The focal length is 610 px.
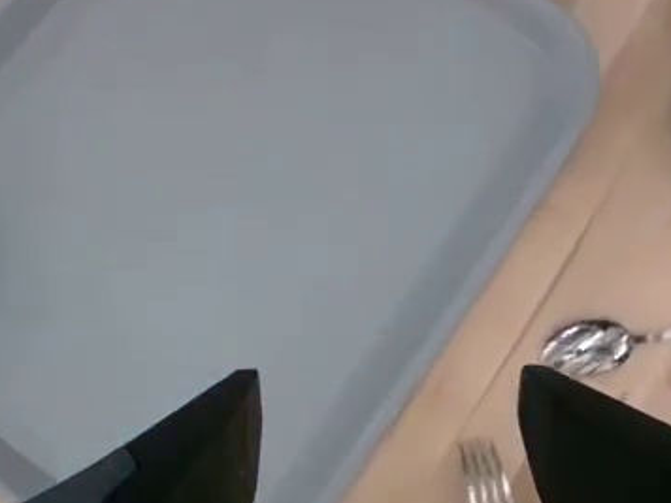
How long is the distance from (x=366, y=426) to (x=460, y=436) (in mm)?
64

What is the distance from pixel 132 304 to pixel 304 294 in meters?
0.11

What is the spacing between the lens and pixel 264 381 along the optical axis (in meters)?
0.38

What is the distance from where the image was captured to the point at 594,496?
79mm

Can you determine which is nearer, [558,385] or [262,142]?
[558,385]

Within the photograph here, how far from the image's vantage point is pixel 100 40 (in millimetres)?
418

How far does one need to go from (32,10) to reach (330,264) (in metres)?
0.26

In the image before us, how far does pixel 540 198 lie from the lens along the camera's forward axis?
1.285 ft

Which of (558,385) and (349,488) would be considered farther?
(349,488)

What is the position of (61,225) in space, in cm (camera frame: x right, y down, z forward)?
(-17.5, -1.7, 39.0)

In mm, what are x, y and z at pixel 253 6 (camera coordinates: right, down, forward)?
(-56, -168, 428)

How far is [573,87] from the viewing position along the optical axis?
413 mm

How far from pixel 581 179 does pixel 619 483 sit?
37.5cm

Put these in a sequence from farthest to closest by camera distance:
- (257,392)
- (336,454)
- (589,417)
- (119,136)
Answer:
1. (119,136)
2. (336,454)
3. (257,392)
4. (589,417)

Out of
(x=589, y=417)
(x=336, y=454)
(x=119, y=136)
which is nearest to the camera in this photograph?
(x=589, y=417)

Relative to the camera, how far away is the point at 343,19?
43.0 centimetres

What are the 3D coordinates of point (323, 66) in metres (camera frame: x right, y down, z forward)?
(-0.008, -0.125, 0.422)

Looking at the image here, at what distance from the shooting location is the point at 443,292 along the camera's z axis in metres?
0.39

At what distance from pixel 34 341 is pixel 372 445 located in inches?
8.57

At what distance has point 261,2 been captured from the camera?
0.43 metres

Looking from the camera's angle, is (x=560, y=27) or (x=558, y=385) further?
(x=560, y=27)

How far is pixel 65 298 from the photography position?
38.1 centimetres

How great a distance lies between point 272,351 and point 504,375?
0.15m
